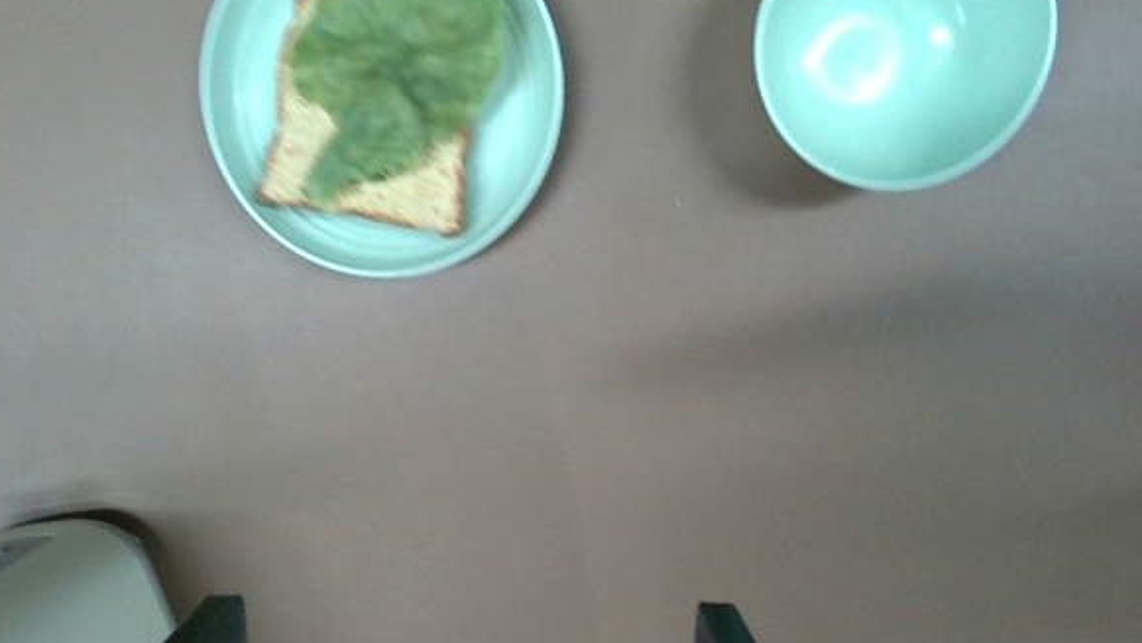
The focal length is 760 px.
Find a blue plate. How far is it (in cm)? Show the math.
Location: (519, 126)
Endpoints: (201, 83), (563, 83)
Apparent span = 563 − 201 = 362 px
Physical span ≈ 19.9 cm
Depth = focal length × physical span / apparent span = 760 × 19.9 / 362 = 41.8 cm
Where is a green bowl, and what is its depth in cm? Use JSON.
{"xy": [903, 42], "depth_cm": 38.8}
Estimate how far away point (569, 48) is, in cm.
41.7
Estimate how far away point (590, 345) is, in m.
0.448
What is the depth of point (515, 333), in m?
0.451
